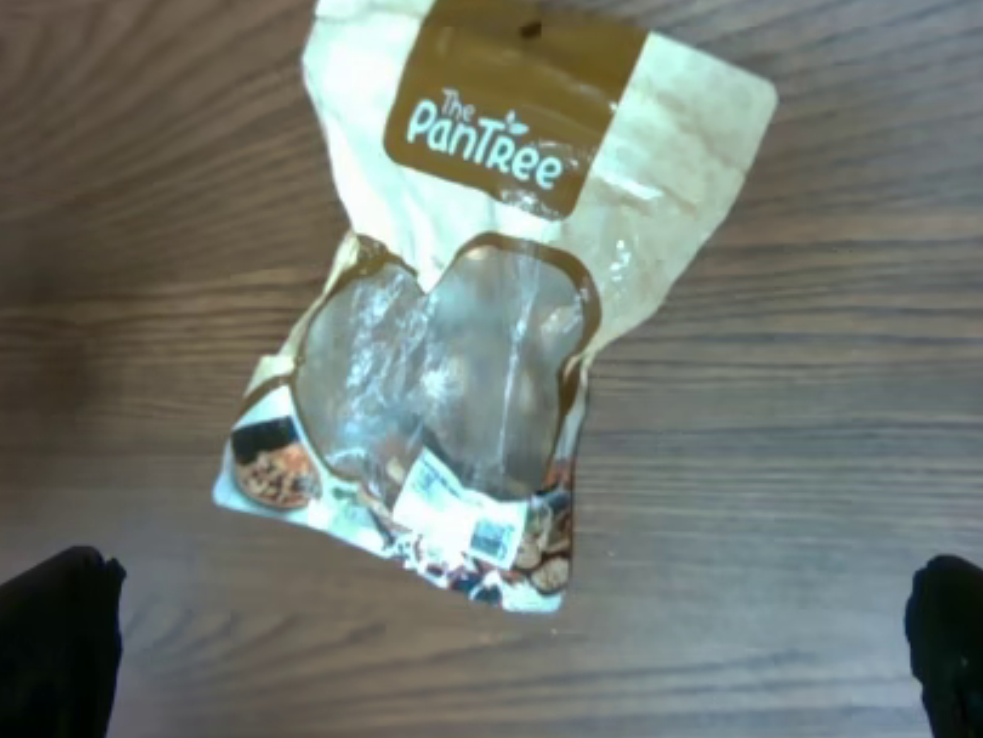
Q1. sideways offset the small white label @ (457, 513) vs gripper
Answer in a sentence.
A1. In the left-right direction, the small white label @ (457, 513) is displaced from the claw by 2.9 cm left.

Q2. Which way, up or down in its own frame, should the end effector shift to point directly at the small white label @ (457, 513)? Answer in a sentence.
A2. To aim directly at the small white label @ (457, 513), the end effector must shift, in its own frame, down.

